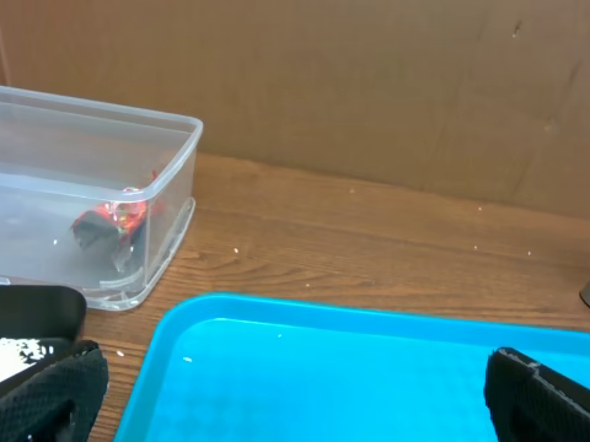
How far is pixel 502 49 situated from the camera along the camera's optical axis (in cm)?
52.3

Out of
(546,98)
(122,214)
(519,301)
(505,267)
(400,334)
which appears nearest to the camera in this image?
(122,214)

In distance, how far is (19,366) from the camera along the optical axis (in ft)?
0.841

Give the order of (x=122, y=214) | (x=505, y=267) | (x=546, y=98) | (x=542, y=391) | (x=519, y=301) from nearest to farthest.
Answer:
(x=542, y=391) → (x=122, y=214) → (x=519, y=301) → (x=505, y=267) → (x=546, y=98)

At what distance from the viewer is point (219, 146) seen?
60.6 centimetres

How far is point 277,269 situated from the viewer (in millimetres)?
393

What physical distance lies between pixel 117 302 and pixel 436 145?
1.574ft

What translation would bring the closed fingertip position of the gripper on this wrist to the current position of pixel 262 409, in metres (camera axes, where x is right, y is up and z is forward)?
(-0.021, -0.091, 0.168)

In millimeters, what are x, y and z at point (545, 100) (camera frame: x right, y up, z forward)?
(350, 169, 552)

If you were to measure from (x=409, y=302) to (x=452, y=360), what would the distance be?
69mm

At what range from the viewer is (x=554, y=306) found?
41.3cm

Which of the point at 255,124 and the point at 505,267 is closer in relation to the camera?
the point at 505,267

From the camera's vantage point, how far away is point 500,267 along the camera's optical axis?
46.2cm

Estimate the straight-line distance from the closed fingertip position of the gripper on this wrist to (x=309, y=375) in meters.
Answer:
0.212

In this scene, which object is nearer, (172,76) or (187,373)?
(187,373)

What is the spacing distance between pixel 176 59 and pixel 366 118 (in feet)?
0.911

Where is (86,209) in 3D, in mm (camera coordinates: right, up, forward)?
(-141, 8, 269)

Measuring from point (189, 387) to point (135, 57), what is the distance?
1.526ft

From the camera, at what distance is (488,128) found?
57.4 cm

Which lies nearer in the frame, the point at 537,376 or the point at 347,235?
the point at 537,376

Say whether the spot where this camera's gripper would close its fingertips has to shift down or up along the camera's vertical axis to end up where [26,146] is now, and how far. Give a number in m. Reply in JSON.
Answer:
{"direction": "up", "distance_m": 0.116}

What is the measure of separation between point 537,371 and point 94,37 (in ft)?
2.060

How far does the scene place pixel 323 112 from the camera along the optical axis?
22.60 inches

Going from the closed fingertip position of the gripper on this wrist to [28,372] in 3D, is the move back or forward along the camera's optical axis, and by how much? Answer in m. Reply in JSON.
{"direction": "back", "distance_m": 0.021}

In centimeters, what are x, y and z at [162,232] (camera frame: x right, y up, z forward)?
(-11.1, -1.0, 33.8)

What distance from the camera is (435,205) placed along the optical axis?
57.6 cm

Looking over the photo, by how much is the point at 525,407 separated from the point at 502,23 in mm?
564
